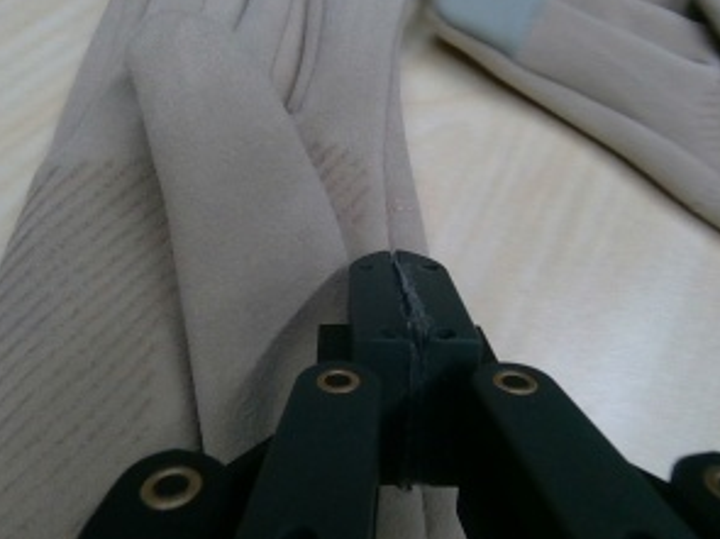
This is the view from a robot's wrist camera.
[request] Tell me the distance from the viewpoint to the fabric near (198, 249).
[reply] It's about 9.4 cm away.
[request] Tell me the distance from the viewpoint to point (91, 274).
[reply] It's about 9.4 cm away.
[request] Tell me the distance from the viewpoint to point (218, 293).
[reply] It's about 9.3 cm away.
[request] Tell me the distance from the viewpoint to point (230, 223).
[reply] It's about 9.7 cm away.
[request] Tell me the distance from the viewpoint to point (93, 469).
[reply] It's about 8.2 cm away.
